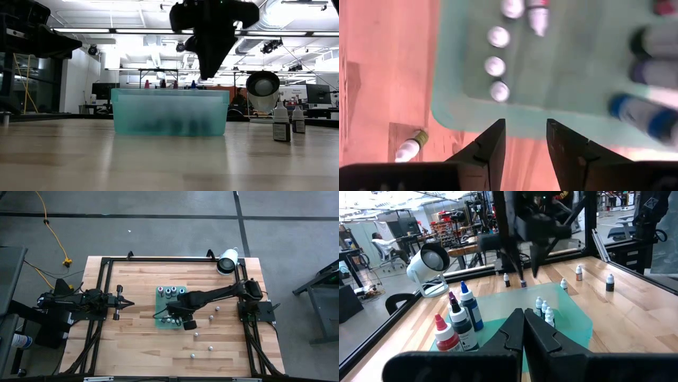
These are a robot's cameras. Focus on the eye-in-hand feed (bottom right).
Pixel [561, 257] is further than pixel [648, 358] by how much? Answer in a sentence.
Pixel [561, 257] is 74.7 cm farther back.
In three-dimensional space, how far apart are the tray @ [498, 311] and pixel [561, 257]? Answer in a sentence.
My estimate is 47.9 cm.
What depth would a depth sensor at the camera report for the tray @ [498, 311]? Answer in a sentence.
It's about 43.8 cm away.
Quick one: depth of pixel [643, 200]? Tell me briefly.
Approximately 74.5 cm.
